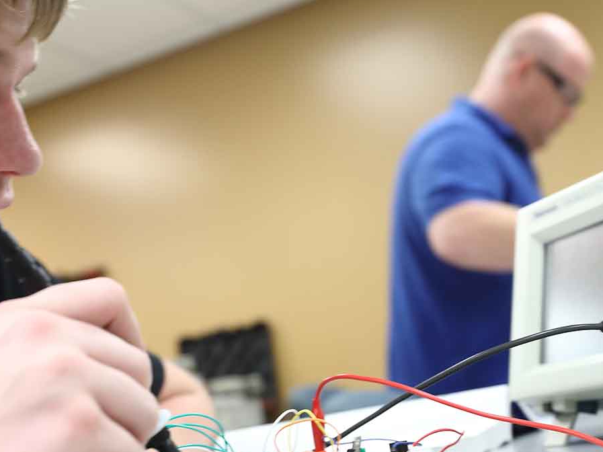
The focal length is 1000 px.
From the lens, the bald man at pixel <475, 202> is about 6.4 feet away.
From the camera's viewpoint, the farther of point <546, 70> and point <15, 13> is point <546, 70>.
Along the camera's viewing axis, point <448, 152> is 6.7 feet out.
In camera coordinates, point <31, 426> has a depth of 2.0 feet.
